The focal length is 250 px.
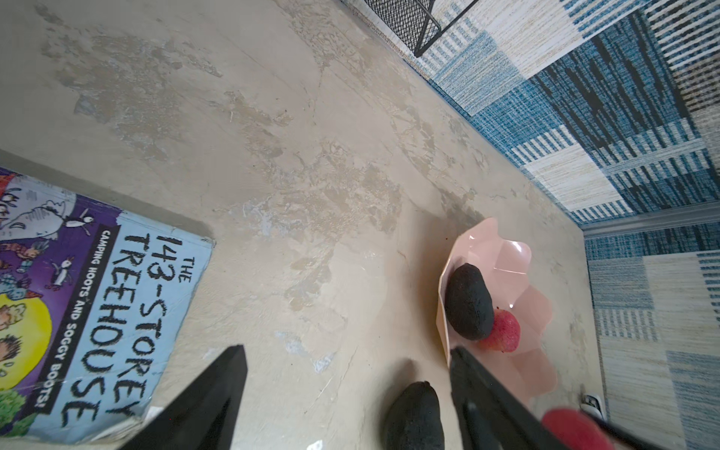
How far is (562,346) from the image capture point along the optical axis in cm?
53.0

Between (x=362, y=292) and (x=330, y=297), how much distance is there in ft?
0.14

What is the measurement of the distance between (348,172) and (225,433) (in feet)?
0.92

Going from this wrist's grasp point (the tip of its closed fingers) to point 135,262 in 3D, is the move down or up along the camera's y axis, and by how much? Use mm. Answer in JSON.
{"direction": "up", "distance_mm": 20}

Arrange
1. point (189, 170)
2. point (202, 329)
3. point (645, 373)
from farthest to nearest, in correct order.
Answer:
point (645, 373) > point (189, 170) > point (202, 329)

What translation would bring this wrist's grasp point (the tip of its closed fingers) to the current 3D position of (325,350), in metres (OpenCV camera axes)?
(-0.020, 0.079, 0.171)

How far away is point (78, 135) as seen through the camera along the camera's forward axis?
199 millimetres

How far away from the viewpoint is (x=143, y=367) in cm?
16.8

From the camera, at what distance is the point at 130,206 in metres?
0.21

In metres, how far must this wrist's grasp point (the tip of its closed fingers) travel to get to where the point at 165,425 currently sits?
0.05

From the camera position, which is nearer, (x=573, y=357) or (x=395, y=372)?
(x=395, y=372)

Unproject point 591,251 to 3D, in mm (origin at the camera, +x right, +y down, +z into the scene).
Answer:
(741, 97, 757)

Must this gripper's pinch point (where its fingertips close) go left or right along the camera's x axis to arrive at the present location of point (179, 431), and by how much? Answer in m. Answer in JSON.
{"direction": "left", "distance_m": 0.039}

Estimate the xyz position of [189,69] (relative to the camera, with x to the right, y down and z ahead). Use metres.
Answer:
(-0.157, -0.139, 0.255)

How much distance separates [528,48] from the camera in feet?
1.40

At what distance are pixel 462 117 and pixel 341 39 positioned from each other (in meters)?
0.28

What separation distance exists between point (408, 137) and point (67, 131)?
389 mm

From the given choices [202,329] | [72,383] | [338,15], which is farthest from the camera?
[338,15]

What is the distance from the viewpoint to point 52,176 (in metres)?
0.19

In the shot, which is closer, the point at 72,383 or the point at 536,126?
the point at 72,383

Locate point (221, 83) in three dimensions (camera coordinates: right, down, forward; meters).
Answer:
(-0.132, -0.133, 0.269)

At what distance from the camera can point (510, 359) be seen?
38.0 centimetres

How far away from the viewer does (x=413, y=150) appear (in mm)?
410

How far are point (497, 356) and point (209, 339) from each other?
1.290 ft

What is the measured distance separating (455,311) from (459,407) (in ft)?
0.90

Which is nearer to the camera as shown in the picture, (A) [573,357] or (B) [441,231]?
(B) [441,231]

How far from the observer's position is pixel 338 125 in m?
0.34
